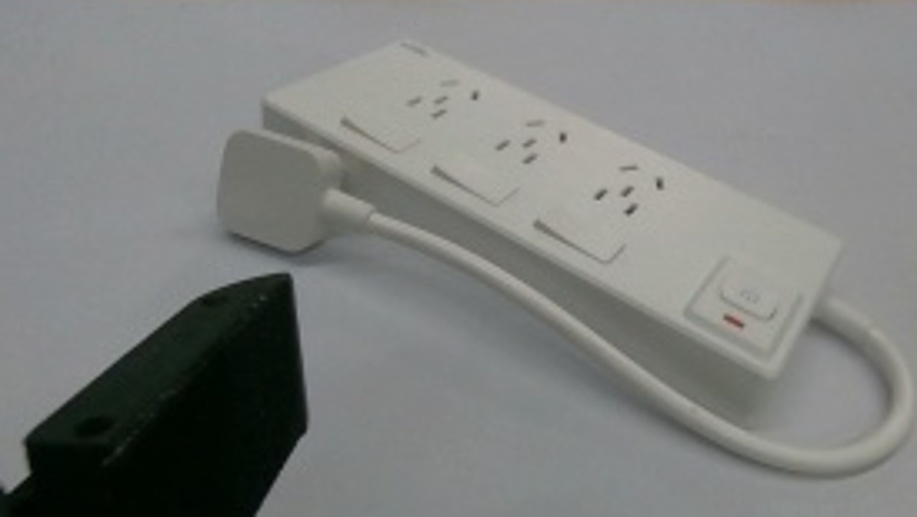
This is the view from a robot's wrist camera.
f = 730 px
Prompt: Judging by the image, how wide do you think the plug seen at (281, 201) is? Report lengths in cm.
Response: around 5.0 cm

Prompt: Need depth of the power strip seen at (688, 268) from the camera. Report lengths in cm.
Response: around 23.9 cm

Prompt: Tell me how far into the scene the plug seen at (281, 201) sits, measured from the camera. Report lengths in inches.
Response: around 9.4 in

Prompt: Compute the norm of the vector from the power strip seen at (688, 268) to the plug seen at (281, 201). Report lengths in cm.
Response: around 13.6 cm

